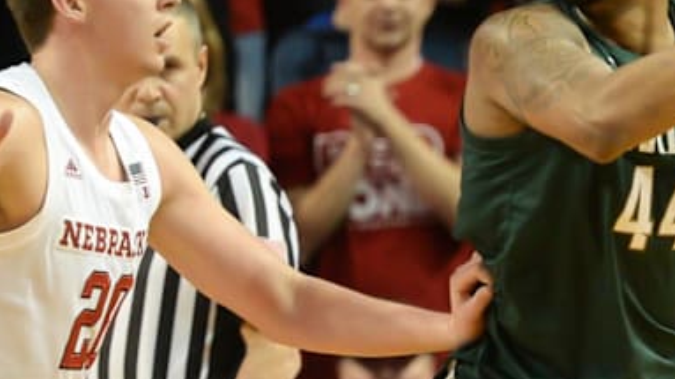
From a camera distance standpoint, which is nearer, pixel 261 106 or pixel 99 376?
pixel 99 376

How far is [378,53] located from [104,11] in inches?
316

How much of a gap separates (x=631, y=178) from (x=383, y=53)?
7.93 m

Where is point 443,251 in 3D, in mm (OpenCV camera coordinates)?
(429, 250, 18091)

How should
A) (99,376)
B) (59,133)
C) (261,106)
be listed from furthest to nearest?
1. (261,106)
2. (99,376)
3. (59,133)

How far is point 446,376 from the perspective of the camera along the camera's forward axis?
36.2 ft

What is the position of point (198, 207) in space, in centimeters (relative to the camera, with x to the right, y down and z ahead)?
(-35, 4, 1110)

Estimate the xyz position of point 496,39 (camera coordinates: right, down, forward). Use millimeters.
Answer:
(373, -353, 10500)

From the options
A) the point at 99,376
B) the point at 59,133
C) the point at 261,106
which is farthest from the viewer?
the point at 261,106

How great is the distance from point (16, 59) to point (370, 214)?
3055 millimetres

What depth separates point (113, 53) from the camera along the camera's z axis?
10.3 metres

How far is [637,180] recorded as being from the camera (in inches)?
412

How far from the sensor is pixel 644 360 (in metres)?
10.4

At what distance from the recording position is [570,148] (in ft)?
34.1

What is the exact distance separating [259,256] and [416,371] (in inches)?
268

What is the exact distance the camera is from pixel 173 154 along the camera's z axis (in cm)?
1118

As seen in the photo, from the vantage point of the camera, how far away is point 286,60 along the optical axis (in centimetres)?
1971

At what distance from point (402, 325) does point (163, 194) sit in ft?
2.27

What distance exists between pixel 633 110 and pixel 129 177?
155 cm

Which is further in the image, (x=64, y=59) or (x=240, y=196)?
(x=240, y=196)

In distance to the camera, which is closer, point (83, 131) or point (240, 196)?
point (83, 131)

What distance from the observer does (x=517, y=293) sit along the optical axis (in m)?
10.5

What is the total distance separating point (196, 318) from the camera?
1245 cm
